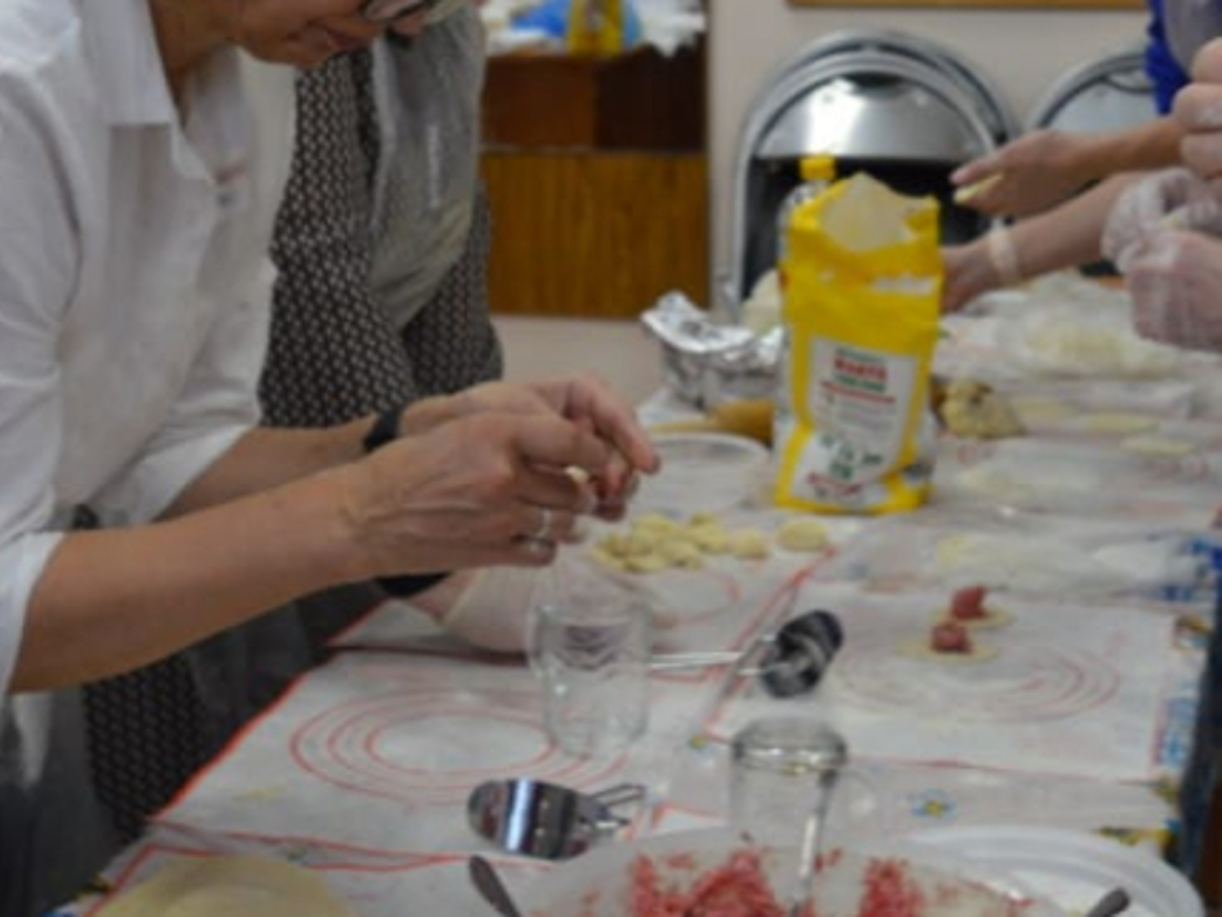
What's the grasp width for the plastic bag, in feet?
0.3
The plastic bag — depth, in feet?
7.8
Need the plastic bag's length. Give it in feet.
0.8
